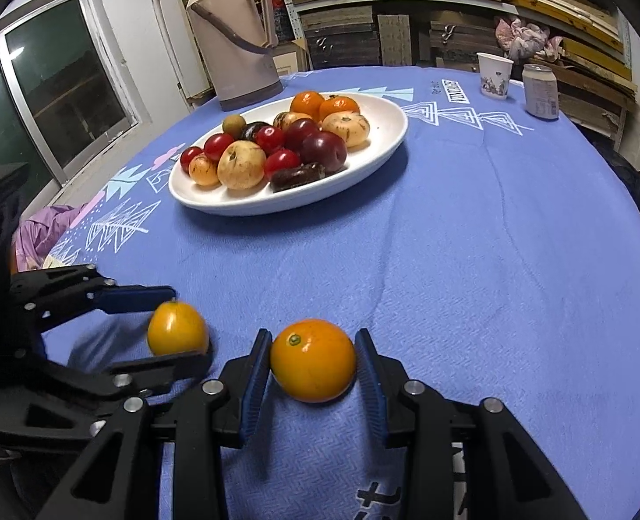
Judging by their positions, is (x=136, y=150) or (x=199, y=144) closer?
(x=199, y=144)

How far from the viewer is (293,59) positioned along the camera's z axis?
1.157 metres

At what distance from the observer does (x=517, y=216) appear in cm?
16.7

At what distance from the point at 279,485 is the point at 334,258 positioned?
137 mm

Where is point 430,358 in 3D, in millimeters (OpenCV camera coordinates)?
(55, 48, 119)

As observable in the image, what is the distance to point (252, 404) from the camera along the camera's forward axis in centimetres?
7.5

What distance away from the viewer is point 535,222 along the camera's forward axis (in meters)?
0.158

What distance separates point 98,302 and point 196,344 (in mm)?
76

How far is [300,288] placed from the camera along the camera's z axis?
165 millimetres

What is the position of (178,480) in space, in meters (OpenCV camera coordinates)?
(-0.031, 0.049, 0.039)

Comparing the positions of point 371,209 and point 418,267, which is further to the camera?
point 371,209

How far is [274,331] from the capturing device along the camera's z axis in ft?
0.485

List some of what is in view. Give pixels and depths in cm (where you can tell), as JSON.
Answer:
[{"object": "paper cup", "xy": [494, 74], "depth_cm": 31.9}, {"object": "can", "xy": [540, 92]}, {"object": "white oval plate", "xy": [386, 130], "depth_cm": 25.5}, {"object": "beige thermos jug", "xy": [238, 38]}]

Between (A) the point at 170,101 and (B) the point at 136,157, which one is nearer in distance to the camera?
(B) the point at 136,157

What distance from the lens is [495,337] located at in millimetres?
116

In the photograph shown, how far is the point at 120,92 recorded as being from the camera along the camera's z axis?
964 mm

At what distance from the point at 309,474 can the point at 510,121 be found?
0.456m

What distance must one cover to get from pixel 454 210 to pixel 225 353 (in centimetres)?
18.6
